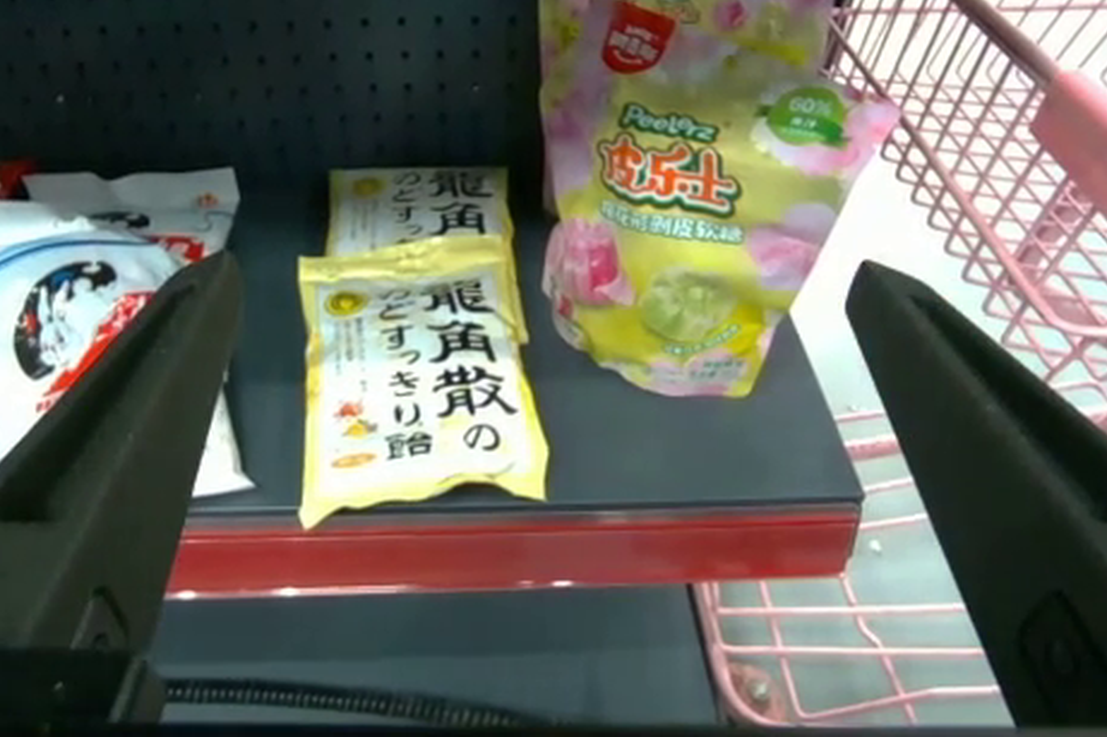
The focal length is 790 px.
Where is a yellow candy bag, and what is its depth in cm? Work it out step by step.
Location: (416, 392)
Edges: (307, 390), (521, 364)
Span in the image = √((521 - 307)² + (390 - 364)²) = 216 px
Real span ≈ 11.6 cm
Distance from the camera = focal length × real span / span in the image = 790 × 11.6 / 216 = 42.4 cm
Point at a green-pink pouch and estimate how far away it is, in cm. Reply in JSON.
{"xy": [687, 159], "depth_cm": 37.3}
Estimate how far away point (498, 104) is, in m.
0.537
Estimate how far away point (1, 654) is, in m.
0.061
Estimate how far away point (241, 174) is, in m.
0.569
